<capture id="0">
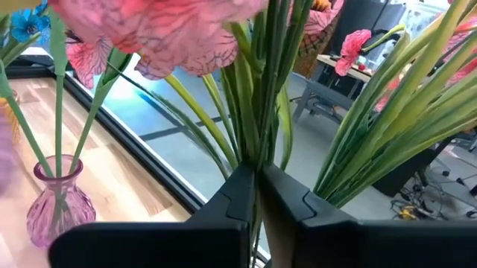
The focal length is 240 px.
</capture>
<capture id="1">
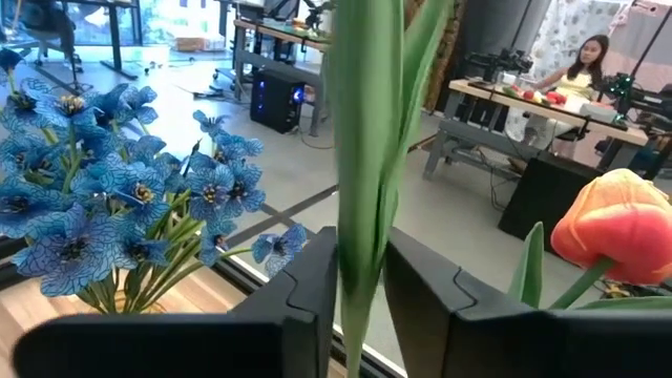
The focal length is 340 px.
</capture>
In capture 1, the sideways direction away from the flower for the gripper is left.
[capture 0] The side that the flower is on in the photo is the left.
